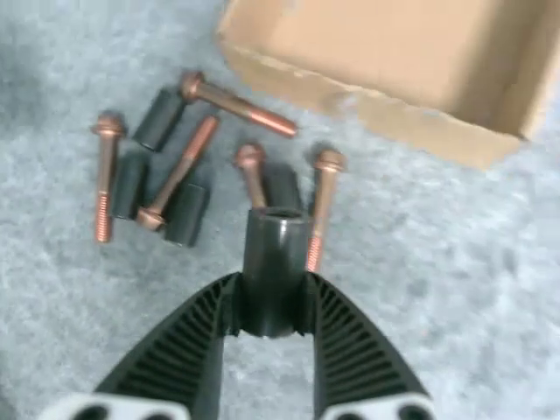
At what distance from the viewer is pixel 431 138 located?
202 millimetres

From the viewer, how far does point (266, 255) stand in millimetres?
118

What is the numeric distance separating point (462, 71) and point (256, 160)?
12.7 centimetres

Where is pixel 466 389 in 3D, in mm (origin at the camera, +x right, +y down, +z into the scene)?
(89, 91, 200)

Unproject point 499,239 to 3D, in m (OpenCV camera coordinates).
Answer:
(0.110, 0.015, 0.210)

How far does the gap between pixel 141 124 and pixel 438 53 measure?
17.6 cm

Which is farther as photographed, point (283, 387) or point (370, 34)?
point (370, 34)

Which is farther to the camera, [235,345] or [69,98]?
[69,98]

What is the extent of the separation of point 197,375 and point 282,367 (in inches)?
5.35

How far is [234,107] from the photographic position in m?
0.229

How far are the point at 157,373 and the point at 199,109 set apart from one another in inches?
7.30

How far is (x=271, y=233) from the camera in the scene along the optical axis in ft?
0.383

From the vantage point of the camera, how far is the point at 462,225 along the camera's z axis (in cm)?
21.3

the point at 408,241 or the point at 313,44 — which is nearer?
the point at 408,241

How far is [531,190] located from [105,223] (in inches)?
9.37

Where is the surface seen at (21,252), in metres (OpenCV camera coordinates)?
(-0.162, 0.025, 0.238)

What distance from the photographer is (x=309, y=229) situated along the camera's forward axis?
123 millimetres

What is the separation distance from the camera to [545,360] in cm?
19.9

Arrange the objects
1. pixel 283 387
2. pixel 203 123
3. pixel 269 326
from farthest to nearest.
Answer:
1. pixel 203 123
2. pixel 283 387
3. pixel 269 326

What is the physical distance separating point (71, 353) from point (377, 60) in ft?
0.799

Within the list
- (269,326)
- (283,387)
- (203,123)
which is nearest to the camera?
(269,326)

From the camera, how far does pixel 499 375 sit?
20.0 centimetres

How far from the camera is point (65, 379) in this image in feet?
0.734
